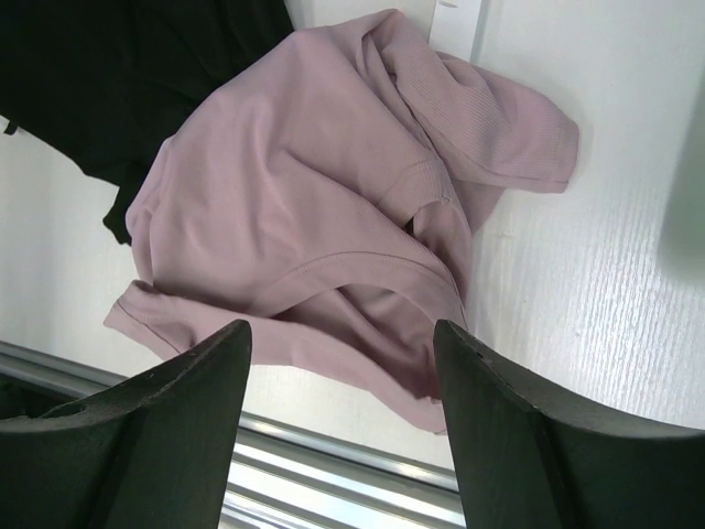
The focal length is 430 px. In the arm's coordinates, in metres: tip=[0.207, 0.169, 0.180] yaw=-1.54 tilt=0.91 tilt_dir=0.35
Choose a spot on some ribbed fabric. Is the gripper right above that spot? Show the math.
Ribbed fabric: at (300, 212)
Spot straight below the gripper: (424, 294)
Error right in the image ≈ -0.087 m
Error up in the image ≈ 0.055 m
Image right, in the arm's axes = (cos(yaw), sin(yaw)) = (cos(-1.54), sin(-1.54)) = (0.031, -1.000)
Image up, in the arm's axes = (-sin(yaw), cos(yaw)) = (1.000, 0.031)
Move = error right · image right + error up · image up = -0.087 · (0.031, -1.000) + 0.055 · (1.000, 0.031) = (0.052, 0.089) m
Target = tip + move = (0.207, 0.169) + (0.052, 0.089) = (0.259, 0.258) m
Distance to move = √(0.052² + 0.089²) = 0.103 m
Lined up (within 0.02 m)? 0.103 ≥ 0.02, so no
